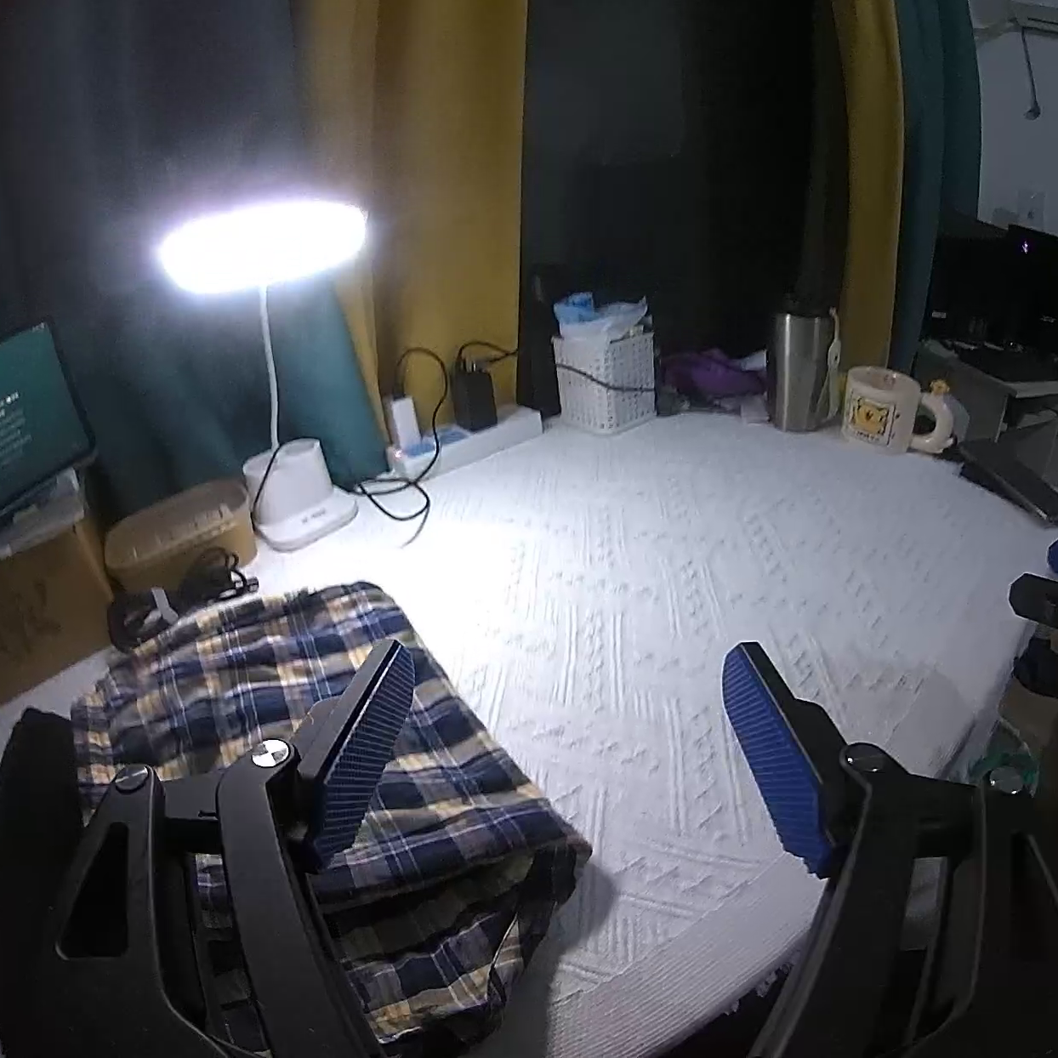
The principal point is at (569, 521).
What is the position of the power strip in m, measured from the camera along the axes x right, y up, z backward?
[-0.062, 0.113, -0.625]
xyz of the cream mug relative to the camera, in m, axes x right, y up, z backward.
[0.351, 0.130, -0.502]
